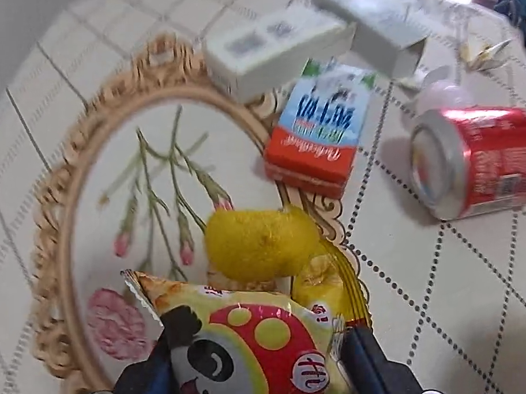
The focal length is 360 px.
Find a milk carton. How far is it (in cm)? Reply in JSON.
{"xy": [321, 130], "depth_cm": 19.9}
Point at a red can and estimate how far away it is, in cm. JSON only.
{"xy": [493, 161], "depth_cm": 15.7}
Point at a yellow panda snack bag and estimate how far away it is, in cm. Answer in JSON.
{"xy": [263, 382], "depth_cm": 9.4}
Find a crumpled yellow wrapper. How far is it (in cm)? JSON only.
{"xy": [322, 291], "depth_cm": 18.5}
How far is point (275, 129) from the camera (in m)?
0.202
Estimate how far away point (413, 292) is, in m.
0.196
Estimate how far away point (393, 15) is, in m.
0.233
